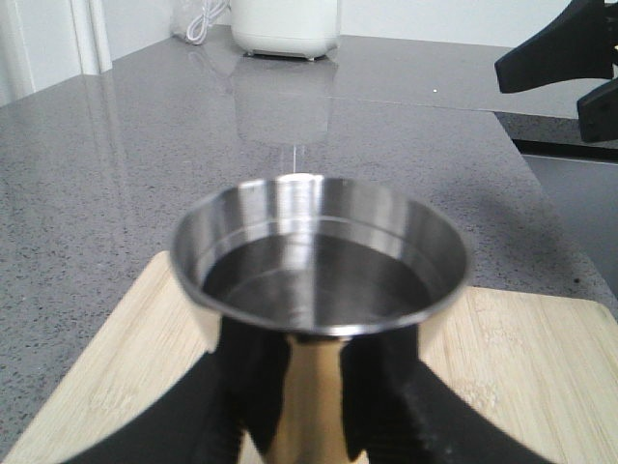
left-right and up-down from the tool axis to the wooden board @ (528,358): 4.5 inches right; 3.3 inches down.
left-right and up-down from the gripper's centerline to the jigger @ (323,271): 0.1 inches right; 1.0 inches up.
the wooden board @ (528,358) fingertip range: 7.0 inches.
